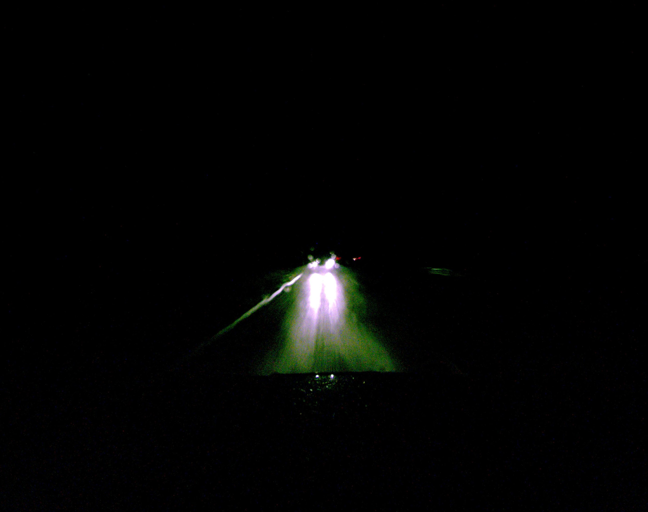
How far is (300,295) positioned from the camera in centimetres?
992

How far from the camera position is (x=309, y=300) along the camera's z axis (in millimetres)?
8686

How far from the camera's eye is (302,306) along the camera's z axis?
775cm

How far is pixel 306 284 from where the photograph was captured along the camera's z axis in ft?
45.6

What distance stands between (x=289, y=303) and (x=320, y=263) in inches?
628

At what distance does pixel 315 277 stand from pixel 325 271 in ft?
22.7

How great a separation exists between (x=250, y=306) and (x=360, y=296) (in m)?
4.36

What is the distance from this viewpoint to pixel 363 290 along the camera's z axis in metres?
10.8

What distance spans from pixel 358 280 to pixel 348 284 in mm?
2354

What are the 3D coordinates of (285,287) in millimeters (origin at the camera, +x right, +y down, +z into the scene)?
(-2067, 1506, 11945)

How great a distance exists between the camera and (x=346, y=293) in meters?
10.0

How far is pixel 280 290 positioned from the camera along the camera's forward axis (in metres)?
10.7

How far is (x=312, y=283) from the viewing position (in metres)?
14.1

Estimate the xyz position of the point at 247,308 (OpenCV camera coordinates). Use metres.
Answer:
(-2.31, 1.48, 6.78)

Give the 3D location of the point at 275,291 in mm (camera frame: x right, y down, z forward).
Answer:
(-2241, 1473, 10311)

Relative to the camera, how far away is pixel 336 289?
11.2 metres
